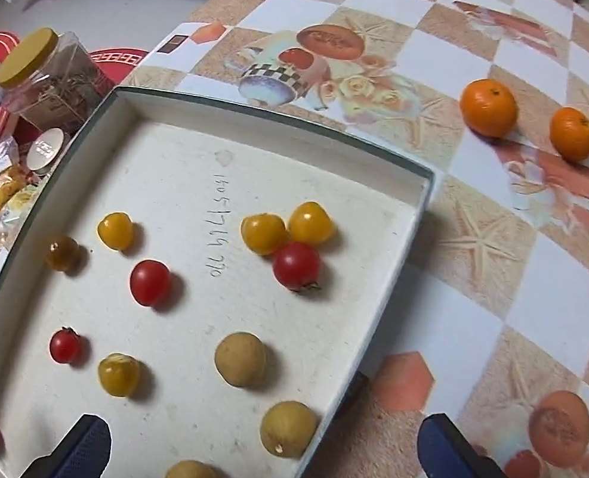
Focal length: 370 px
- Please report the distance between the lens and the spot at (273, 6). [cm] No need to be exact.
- around 29 centimetres
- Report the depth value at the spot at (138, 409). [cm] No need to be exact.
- around 17 centimetres
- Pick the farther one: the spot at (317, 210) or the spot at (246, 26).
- the spot at (246, 26)
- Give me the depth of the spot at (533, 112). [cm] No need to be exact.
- around 22 centimetres
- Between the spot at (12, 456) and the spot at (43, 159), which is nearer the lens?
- the spot at (12, 456)
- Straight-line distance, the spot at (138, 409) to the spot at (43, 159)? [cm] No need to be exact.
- around 42 centimetres
